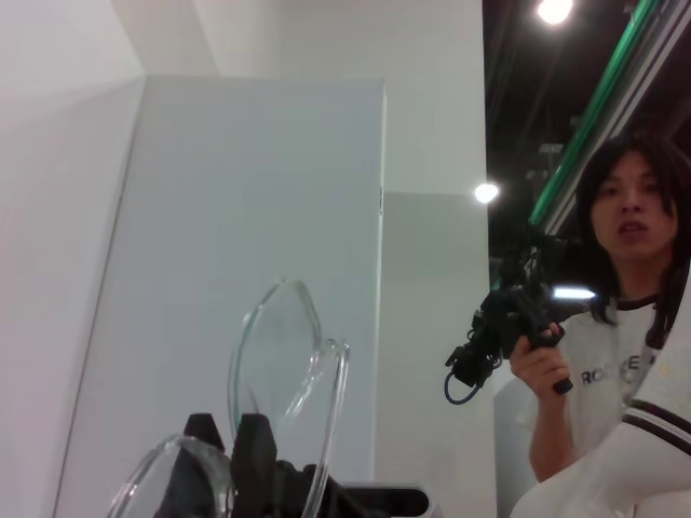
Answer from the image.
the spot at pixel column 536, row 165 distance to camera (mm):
5136
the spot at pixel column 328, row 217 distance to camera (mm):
933
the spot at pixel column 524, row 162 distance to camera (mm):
5152
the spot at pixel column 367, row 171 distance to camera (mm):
964
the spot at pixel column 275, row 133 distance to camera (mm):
998
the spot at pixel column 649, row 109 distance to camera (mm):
3600
